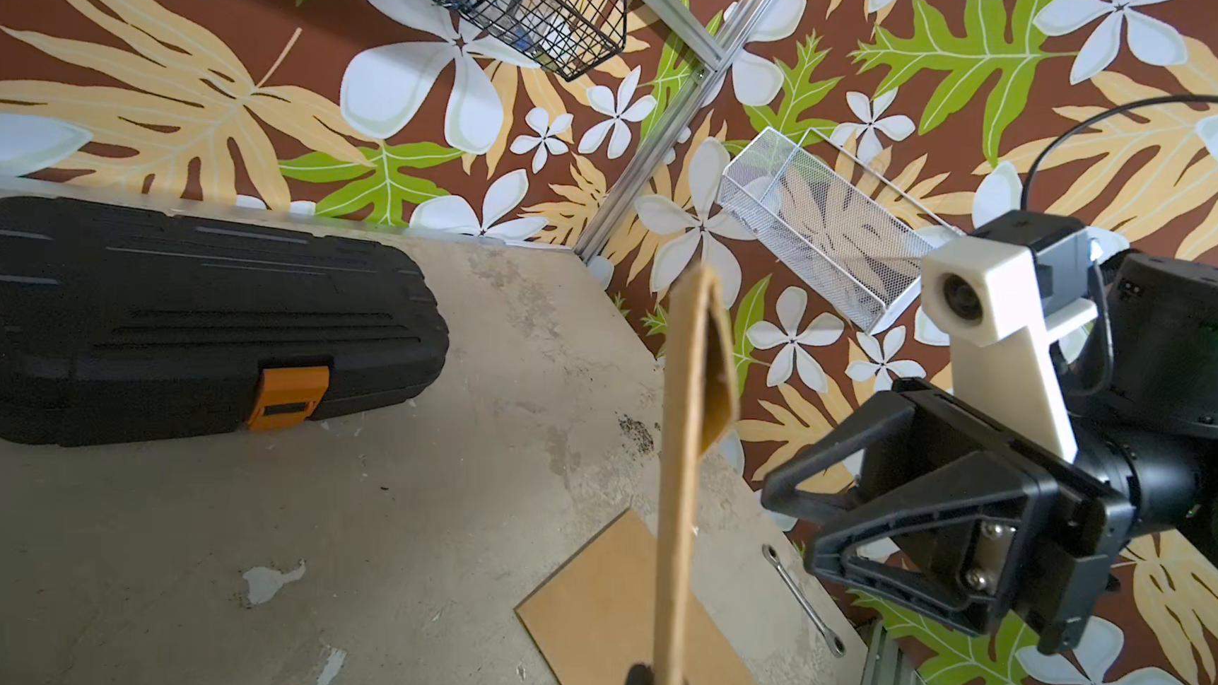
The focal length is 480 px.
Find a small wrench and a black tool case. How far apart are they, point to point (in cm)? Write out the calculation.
Small wrench: pixel (768, 551), depth: about 59.9 cm
Black tool case: pixel (150, 316), depth: about 26.6 cm
Gap across the image: about 50.2 cm
Depth gap = 59.9 - 26.6 = 33.3 cm
Total distance = sqrt(gap across the image^2 + depth gap^2) = sqrt(50.2^2 + 33.3^2) = 60.2 cm
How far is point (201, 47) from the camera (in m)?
0.371
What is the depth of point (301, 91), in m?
0.434
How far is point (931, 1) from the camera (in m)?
0.600
